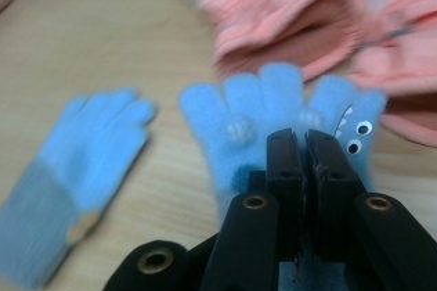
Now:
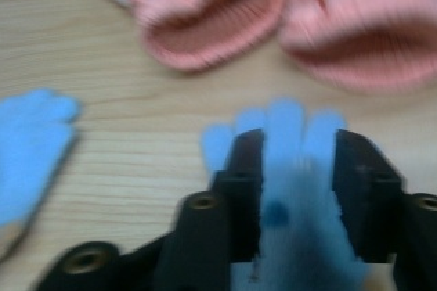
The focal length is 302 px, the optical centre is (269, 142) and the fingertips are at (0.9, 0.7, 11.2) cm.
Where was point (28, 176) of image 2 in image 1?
[107, 170]
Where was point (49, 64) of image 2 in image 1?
[134, 64]
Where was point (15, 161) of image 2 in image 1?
[99, 156]
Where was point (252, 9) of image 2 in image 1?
[325, 39]
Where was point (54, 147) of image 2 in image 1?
[129, 147]
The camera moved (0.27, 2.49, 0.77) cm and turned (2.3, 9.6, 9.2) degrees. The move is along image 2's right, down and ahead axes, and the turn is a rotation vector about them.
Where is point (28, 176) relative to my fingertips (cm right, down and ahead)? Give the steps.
Match in image 1: (107, 170)
Lens distortion: small
Without the rotation = (107, 170) rotated by (-2.3, -9.6, -9.2) degrees = (42, 219)
Disparity in y = 219 - 176 = 43 px
Pixels from centre = 219 - 142 = 77 px
Depth = (focal length * move down - pixels from centre * move ahead) / disparity = (302 * 2.49 - 77 * 0.77) / 43 = (751.98 - 59.29) / 43 = 692.69 / 43 = 16.1 cm
Right of the camera ≈ -13.0 cm
Down from the camera ≈ 1.9 cm
Offset = (right, down, depth) - fingertips = (-13.0, 1.9, 16.1) - (0.9, 0.7, 11.2) = (-13.9, 1.2, 4.9) cm
Is that point where the fingertips would close? no
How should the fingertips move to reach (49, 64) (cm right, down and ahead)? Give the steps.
Match in image 1: (134, 64)
Lens distortion: small
Without the rotation = (134, 64) rotated by (-2.3, -9.6, -9.2) degrees = (58, 99)
Disparity in y = 99 - 64 = 35 px
Pixels from centre = 99 - 142 = -43 px
Depth = (focal length * move down - pixels from centre * move ahead) / disparity = (302 * 2.49 - (-43) * 0.77) / 35 = (751.98 - (-33.11)) / 35 = 785.09 / 35 = 22.4 cm
Right of the camera ≈ -16.5 cm
Down from the camera ≈ -5.8 cm
Offset = (right, down, depth) - fingertips = (-16.5, -5.8, 22.4) - (0.9, 0.7, 11.2) = (-17.4, -6.5, 11.2) cm
Is that point where the fingertips would close? no
